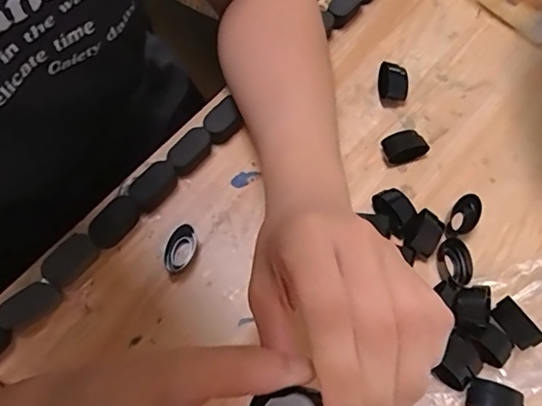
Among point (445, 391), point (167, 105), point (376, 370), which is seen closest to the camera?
point (376, 370)

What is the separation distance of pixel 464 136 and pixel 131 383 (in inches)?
12.77

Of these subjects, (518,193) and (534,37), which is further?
(534,37)

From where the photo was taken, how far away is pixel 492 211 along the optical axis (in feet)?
1.24

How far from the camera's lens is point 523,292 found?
0.34m

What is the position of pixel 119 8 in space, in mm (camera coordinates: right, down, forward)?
(-99, -128, 329)

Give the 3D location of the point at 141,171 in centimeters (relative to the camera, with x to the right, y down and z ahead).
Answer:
(-9.7, -2.4, 37.6)

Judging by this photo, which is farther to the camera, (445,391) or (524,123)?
(524,123)

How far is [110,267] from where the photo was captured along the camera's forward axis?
0.35 metres

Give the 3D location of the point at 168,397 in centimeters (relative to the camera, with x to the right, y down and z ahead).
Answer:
(-3.8, 7.2, 18.5)

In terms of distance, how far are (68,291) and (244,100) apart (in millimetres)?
175

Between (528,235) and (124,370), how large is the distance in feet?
1.01

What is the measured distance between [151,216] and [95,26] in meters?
0.13

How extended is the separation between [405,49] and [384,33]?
0.076 feet

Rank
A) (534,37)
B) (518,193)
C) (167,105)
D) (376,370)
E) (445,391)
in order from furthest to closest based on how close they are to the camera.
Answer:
(167,105)
(534,37)
(518,193)
(445,391)
(376,370)

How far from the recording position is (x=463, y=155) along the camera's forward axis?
1.303 ft

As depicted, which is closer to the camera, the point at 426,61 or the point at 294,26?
the point at 294,26

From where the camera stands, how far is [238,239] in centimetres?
35.9

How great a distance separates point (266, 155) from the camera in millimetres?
298

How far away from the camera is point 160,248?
35.4cm

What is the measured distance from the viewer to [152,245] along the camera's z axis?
354 mm

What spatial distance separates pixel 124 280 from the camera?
0.34 m
